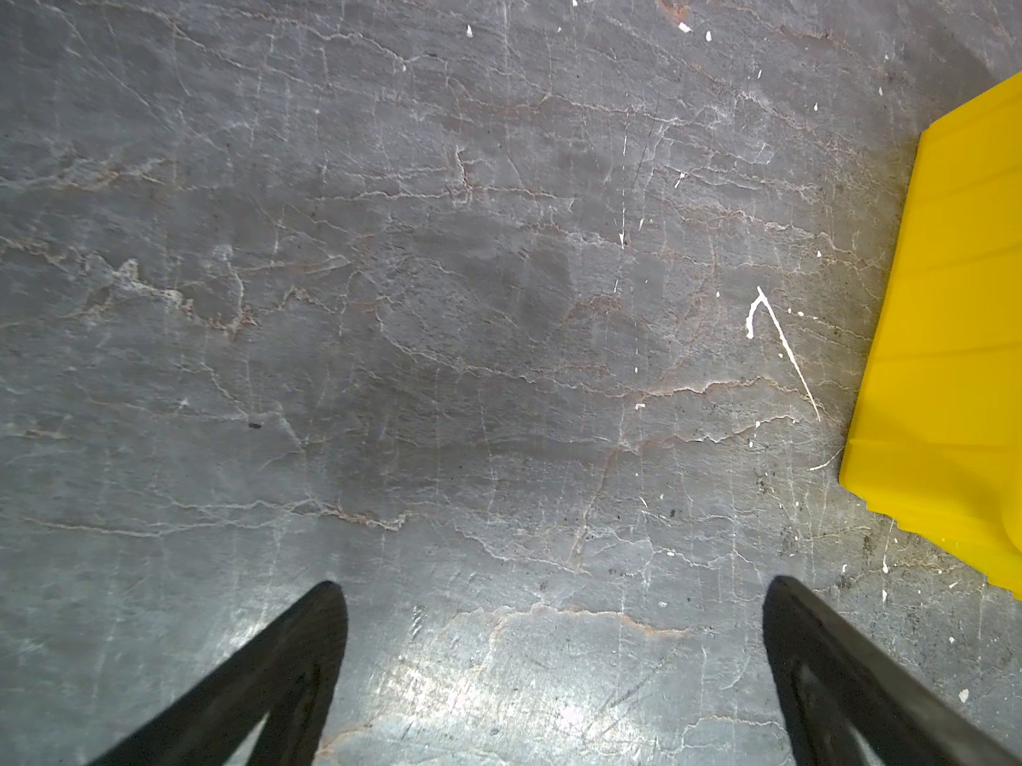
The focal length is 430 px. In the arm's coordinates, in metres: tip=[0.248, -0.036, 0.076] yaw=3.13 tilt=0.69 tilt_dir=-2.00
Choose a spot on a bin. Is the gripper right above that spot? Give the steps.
Bin: at (1011, 435)
Where the gripper would land: (493, 549)
Offset right in the image ≈ 0.175 m
Offset up in the image ≈ 0.037 m
Image right, in the arm's axes = (cos(yaw), sin(yaw)) = (cos(3.13), sin(3.13)) = (-1.000, 0.012)
Image up, in the arm's axes = (-sin(yaw), cos(yaw)) = (-0.012, -1.000)
Move = offset right × image right + offset up × image up = 0.175 × (-1.000, 0.012) + 0.037 × (-0.012, -1.000) = (-0.175, -0.035) m
Goal = tip + move = (0.248, -0.036) + (-0.175, -0.035) = (0.073, -0.071) m
Length of the move = √((-0.175)² + (-0.035)²) = 0.178 m
Lined up (within 0.02 m)? 0.178 ≥ 0.02, so no
